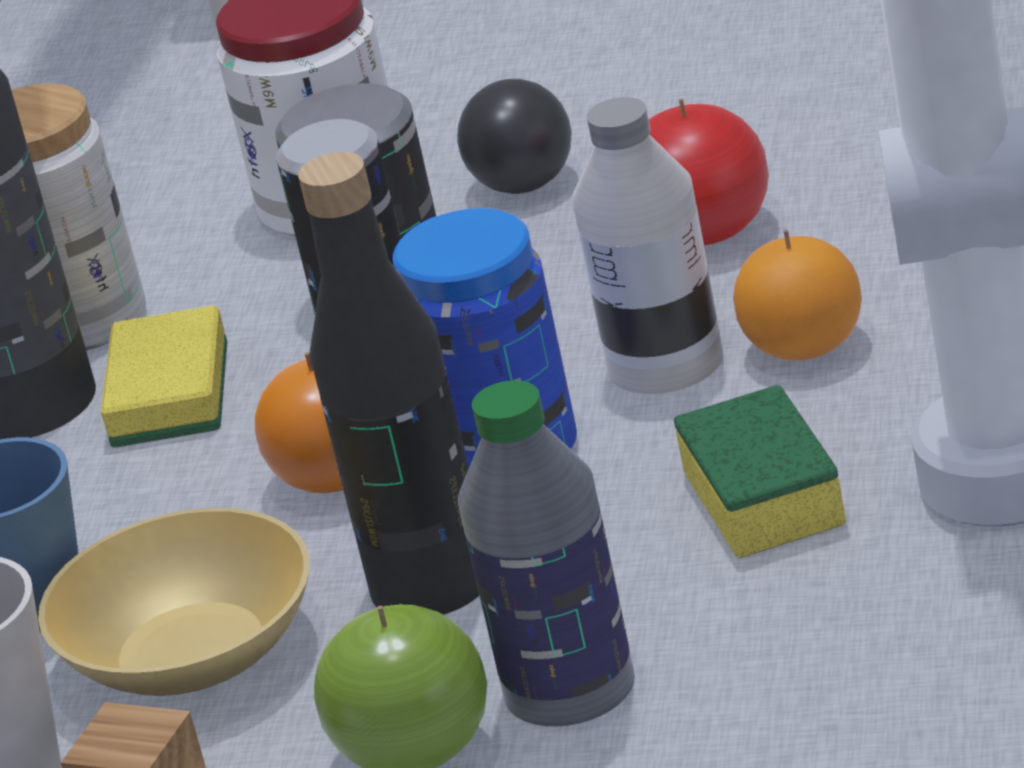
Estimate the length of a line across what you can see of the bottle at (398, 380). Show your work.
Real size ≈ 6.0 cm
Opposite edges: (320, 399), (445, 370)
Size in the image = √((445 − 320)² + (399 − 370)²) = 128 px
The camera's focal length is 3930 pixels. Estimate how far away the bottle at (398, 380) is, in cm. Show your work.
Depth = focal length × real size ÷ size in the image = 3930 × 6.0 ÷ 128 = 184.2 cm
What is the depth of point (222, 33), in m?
2.151
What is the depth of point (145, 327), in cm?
210.1
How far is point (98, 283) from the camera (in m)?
2.118
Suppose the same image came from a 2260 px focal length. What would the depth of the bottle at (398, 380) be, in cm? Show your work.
Depth = focal length × real size ÷ size in the image = 2260 × 6.0 ÷ 128 = 105.9 cm
